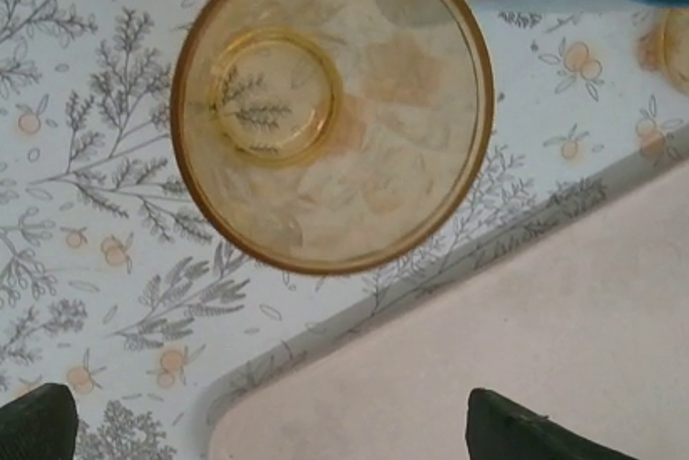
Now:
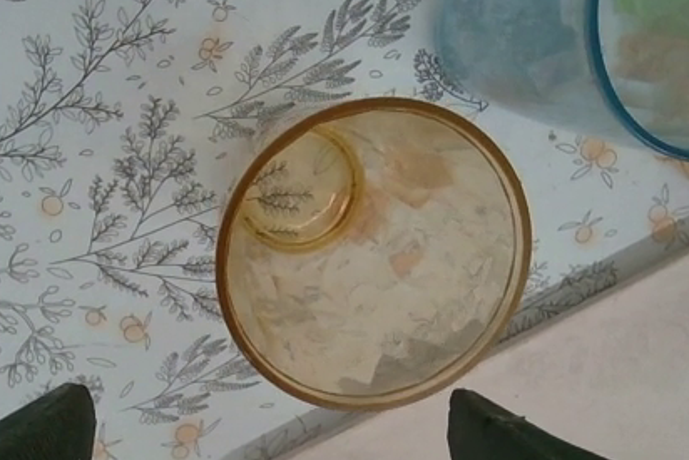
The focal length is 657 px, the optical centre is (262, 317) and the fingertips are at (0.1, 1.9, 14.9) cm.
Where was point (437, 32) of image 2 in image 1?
out of view
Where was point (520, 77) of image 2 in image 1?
out of view
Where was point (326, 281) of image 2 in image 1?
[308, 199]
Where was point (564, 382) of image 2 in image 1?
[554, 305]
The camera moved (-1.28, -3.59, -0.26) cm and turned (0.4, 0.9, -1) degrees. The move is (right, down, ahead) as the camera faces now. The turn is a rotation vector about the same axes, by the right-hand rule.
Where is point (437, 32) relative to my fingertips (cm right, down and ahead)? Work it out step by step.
In image 1: out of view, so can't triangulate
Estimated depth ~ 28.1 cm
Right of the camera = (x - centre x) * depth / focal length = (437 - 262) * 28.1 / 657 = 7.5 cm
Down from the camera = (y - centre y) * depth / focal length = (32 - 317) * 28.1 / 657 = -12.2 cm
Offset = (right, down, depth) - fingertips = (7.5, -12.2, 28.1) - (0.1, 1.9, 14.9) = (7.4, -14.1, 13.2) cm
Between the fingers? no
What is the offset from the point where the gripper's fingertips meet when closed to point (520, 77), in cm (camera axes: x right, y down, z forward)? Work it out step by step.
In image 1: out of view, so can't triangulate
Estimated depth ~ 20.7 cm
Right of the camera = (x - centre x) * depth / focal length = (520 - 262) * 20.7 / 657 = 8.1 cm
Down from the camera = (y - centre y) * depth / focal length = (77 - 317) * 20.7 / 657 = -7.6 cm
Offset = (right, down, depth) - fingertips = (8.1, -7.6, 20.7) - (0.1, 1.9, 14.9) = (8.0, -9.5, 5.8) cm
Between the fingers? no
